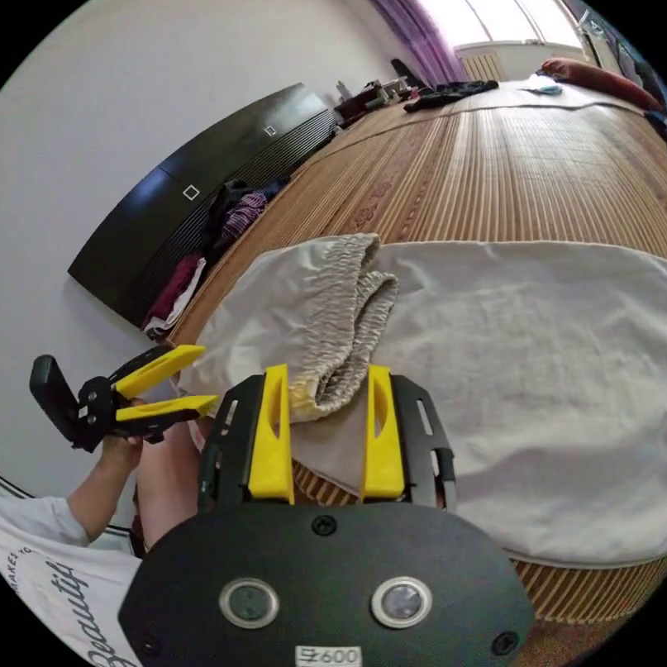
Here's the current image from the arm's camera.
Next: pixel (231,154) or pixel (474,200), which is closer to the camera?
pixel (474,200)

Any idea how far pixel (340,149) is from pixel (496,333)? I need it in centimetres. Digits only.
128.7

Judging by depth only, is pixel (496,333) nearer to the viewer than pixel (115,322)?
yes

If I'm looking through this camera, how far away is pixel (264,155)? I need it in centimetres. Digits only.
150.7

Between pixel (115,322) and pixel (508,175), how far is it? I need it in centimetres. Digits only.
197.4

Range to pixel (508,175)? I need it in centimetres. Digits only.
30.8

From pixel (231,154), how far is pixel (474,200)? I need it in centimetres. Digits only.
178.3

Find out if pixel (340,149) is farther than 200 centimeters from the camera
no

